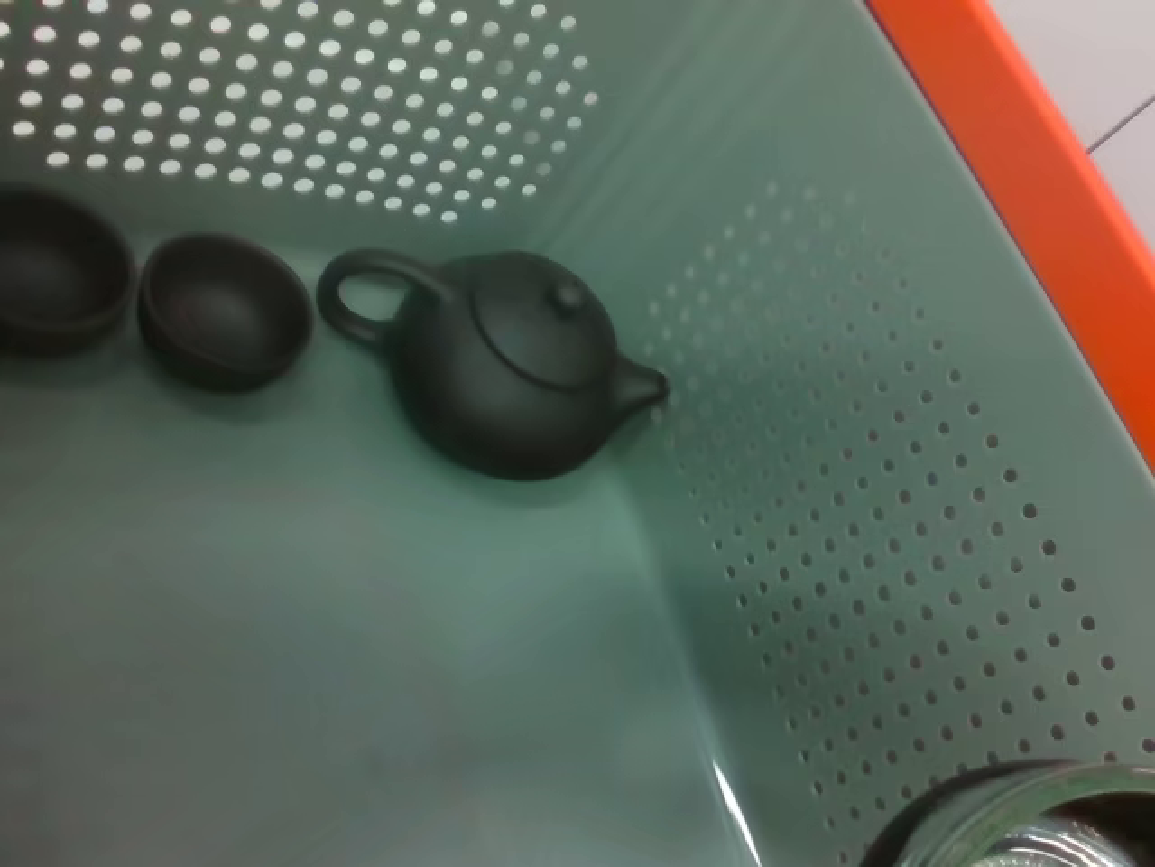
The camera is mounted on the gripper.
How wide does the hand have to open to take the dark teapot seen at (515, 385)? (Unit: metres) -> 0.08m
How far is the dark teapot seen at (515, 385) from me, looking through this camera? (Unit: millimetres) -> About 340mm.
